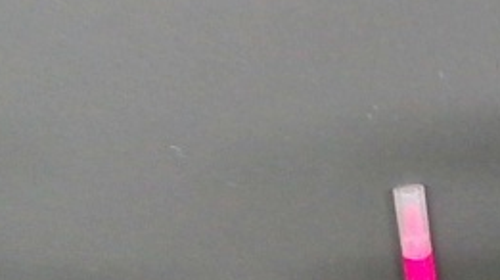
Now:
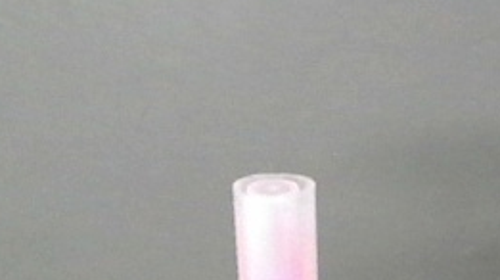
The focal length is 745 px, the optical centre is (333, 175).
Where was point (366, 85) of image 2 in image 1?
out of view
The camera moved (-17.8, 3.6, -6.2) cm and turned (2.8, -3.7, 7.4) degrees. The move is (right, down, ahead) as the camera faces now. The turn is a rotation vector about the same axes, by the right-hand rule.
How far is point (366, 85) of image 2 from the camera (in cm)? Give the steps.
Same point in image 1: out of view, so can't triangulate
Estimated depth ≈ 43.3 cm
